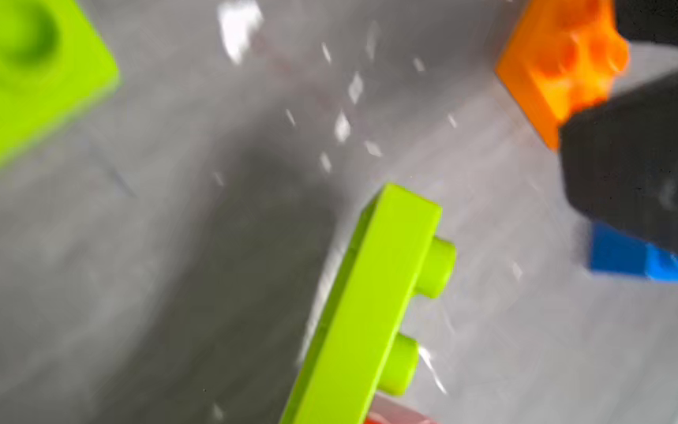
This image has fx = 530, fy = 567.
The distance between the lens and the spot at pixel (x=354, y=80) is 0.118 m.
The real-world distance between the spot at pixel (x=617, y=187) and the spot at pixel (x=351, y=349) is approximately 0.044 m.
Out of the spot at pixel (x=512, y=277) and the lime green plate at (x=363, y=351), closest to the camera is the lime green plate at (x=363, y=351).
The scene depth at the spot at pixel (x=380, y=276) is 0.076 m.
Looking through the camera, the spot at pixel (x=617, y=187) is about 0.078 m away.
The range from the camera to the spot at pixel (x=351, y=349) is 0.072 m.
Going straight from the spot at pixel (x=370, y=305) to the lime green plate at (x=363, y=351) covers 0.006 m.
